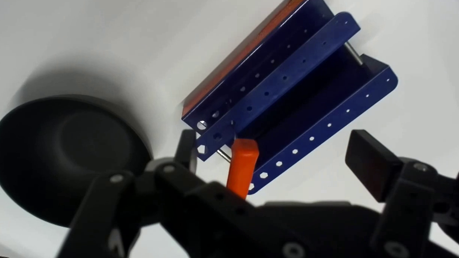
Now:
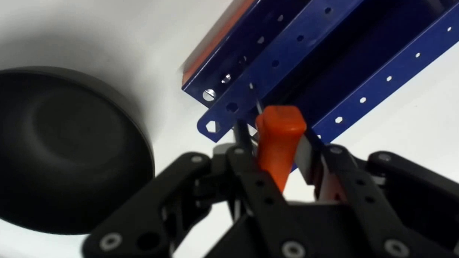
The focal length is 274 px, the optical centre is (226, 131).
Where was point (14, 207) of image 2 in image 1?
[39, 202]
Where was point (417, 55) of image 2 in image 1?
[347, 110]
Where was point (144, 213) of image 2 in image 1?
on the gripper
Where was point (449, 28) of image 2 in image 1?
[367, 95]
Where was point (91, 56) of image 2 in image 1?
[113, 88]
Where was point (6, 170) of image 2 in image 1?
[35, 173]
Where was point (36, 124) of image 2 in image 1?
[63, 137]
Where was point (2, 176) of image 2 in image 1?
[32, 177]
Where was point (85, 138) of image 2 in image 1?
[100, 152]
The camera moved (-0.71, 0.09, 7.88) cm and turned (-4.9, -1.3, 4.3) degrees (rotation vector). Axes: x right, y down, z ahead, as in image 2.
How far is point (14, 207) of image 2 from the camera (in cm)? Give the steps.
Match in image 1: (39, 202)
Lens distortion: small
Without the rotation = (39, 202) rotated by (4.9, 1.3, -4.3) degrees = (56, 190)
Disparity in x = 56 - 14 = 42 px
Pixels from centre = 56 - 226 = -170 px
Depth = (focal length · move right - pixels from centre · move ahead) / disparity = (274 · (-0.71) - (-170) · 7.88) / 42 = (-194.54 - (-1339.6)) / 42 = 1145.06 / 42 = 27.3 cm
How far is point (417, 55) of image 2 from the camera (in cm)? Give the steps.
Match in image 1: (347, 110)
Lens distortion: small
Without the rotation = (347, 110) rotated by (4.9, 1.3, -4.3) degrees = (353, 76)
Disparity in x = 353 - 417 = -64 px
Pixels from centre = 353 - 226 = 127 px
Depth = (focal length · move right - pixels from centre · move ahead) / disparity = (274 · (-0.71) - 127 · 7.88) / (-64) = (-194.54 - 1000.76) / (-64) = -1195.3 / (-64) = 18.7 cm
